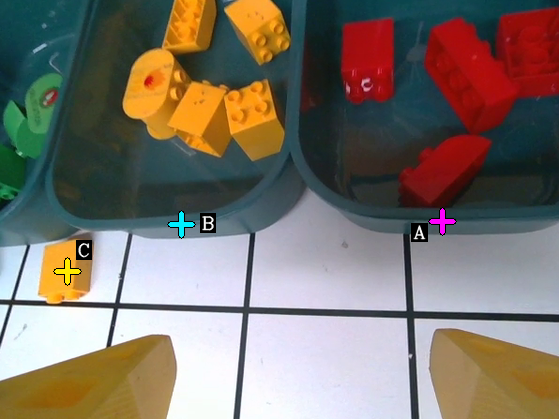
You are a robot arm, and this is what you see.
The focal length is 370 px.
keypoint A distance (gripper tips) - 9.3 centimetres.
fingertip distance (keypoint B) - 12.0 centimetres.
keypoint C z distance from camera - 26.5 centimetres.
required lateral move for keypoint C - Left.
